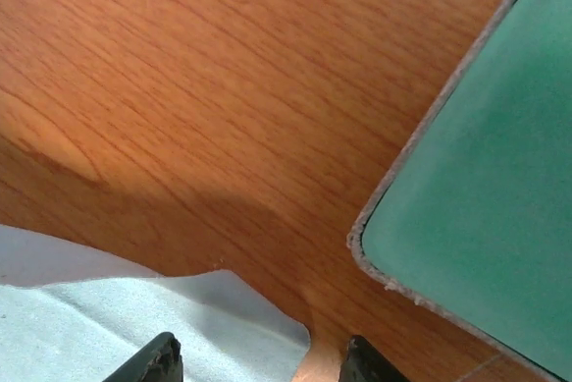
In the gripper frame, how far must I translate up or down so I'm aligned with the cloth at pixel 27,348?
2.3 centimetres down.

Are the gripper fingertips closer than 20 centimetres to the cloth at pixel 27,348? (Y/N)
Y.

